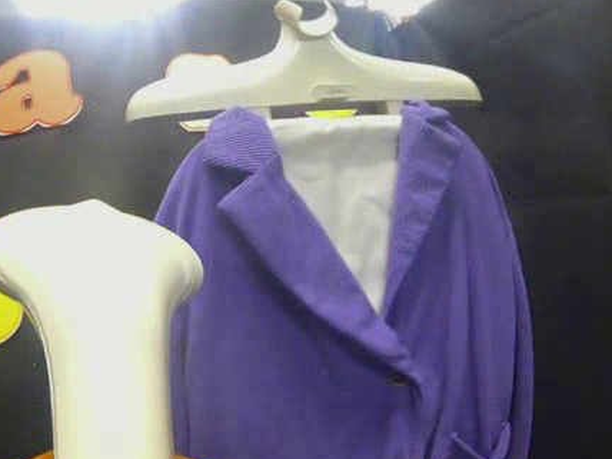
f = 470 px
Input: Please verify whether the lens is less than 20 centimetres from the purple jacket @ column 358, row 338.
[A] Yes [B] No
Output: [B] No
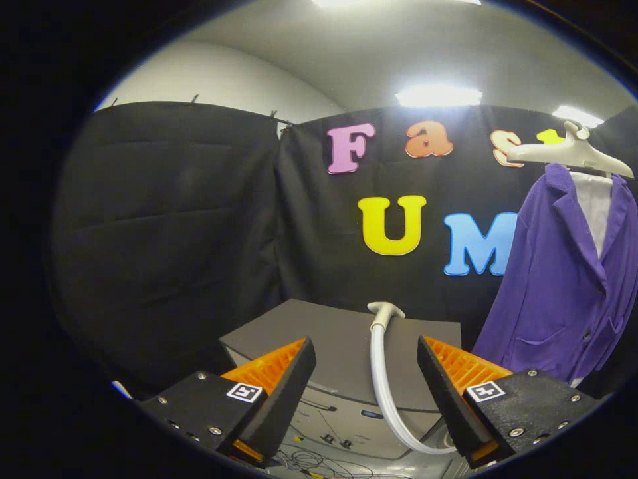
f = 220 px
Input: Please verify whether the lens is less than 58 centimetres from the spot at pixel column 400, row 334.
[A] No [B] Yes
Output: [B] Yes
